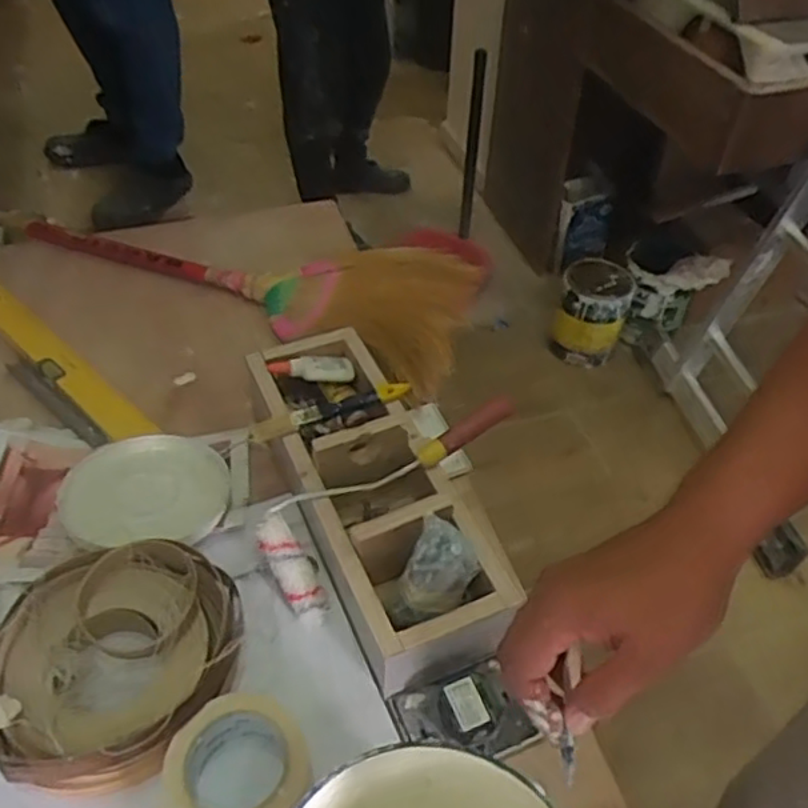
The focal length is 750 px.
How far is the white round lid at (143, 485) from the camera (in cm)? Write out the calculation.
Endpoints: (57, 494), (231, 487)
Physical size: about 18.7 cm
Apparent size = sqrt((231 - 57)^2 + (494 - 487)^2) = 174 px
Distance from the camera = focal length * physical size / apparent size = 750 * 18.7 / 174 = 80.6 cm
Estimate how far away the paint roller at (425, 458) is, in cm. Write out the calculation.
Endpoints: (288, 603), (499, 399)
Physical size: about 29.3 cm
Apparent size = sqrt((499 - 288)^2 + (603 - 399)^2) = 293 px
Distance from the camera = focal length * physical size / apparent size = 750 * 29.3 / 293 = 75.0 cm
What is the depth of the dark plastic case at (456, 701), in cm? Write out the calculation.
Endpoints: (402, 739), (511, 699)
Physical size: about 10.3 cm
Apparent size = sqrt((511 - 402)^2 + (739 - 699)^2) = 116 px
Distance from the camera = focal length * physical size / apparent size = 750 * 10.3 / 116 = 66.6 cm
